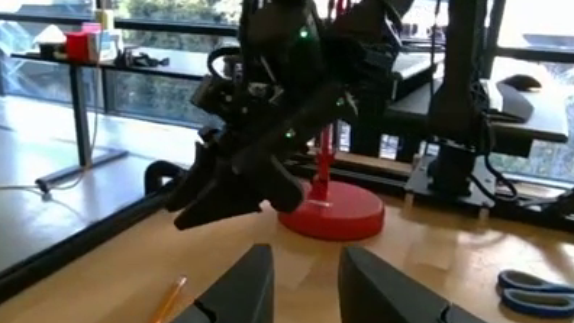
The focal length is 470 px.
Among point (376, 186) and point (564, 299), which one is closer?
point (564, 299)

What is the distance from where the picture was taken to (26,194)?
2841 millimetres

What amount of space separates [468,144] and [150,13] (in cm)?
361.8

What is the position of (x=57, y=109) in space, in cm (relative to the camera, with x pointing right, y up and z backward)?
(-238.8, 54.2, -475.3)

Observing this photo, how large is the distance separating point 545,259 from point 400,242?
0.587 ft

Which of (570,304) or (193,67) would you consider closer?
(570,304)

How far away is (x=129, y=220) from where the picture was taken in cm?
61.7

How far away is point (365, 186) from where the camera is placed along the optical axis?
0.80 meters

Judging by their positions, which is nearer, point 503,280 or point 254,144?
point 254,144

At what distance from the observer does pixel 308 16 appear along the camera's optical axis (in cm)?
43.7

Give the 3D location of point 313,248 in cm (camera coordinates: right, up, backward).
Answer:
(3.3, -11.1, -59.5)

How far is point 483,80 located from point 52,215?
2.55m

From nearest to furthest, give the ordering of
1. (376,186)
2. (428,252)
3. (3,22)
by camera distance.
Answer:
(428,252), (376,186), (3,22)

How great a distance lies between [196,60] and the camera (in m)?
2.62

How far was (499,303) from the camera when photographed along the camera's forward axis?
504mm

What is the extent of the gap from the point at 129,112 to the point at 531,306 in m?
4.09

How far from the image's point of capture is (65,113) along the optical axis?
4639 mm

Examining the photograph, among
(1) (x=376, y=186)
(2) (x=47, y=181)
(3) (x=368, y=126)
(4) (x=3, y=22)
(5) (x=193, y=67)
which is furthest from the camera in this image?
(4) (x=3, y=22)

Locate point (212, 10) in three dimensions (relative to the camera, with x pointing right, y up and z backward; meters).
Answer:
(-0.576, 1.147, -3.616)

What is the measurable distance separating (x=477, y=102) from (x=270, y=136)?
13.94 inches

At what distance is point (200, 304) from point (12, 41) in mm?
5452

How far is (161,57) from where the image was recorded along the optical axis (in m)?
2.57

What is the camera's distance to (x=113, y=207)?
2.76m
